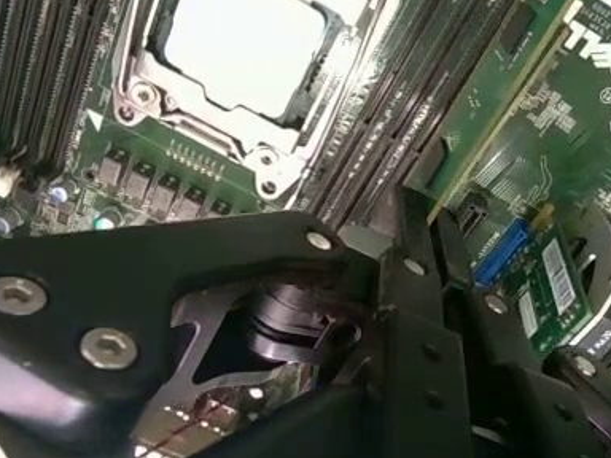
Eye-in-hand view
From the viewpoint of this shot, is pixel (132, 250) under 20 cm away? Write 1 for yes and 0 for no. 1
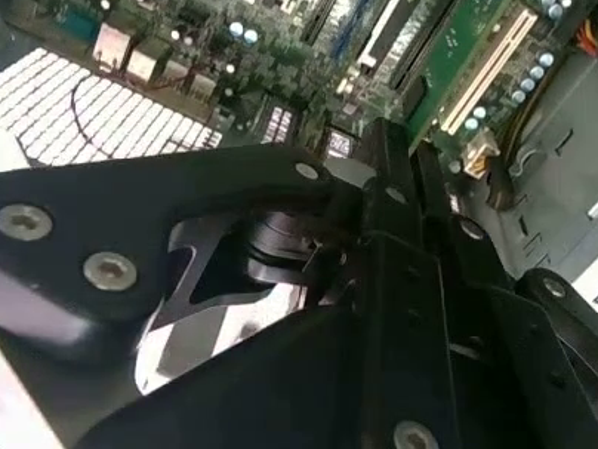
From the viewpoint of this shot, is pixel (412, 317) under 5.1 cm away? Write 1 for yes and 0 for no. 0
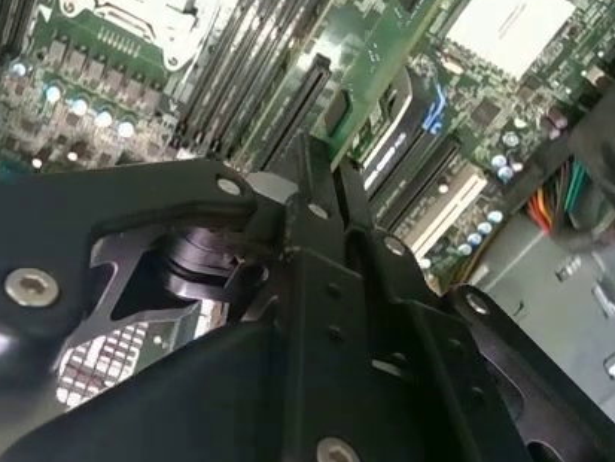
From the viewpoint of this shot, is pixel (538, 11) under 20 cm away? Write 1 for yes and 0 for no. 0
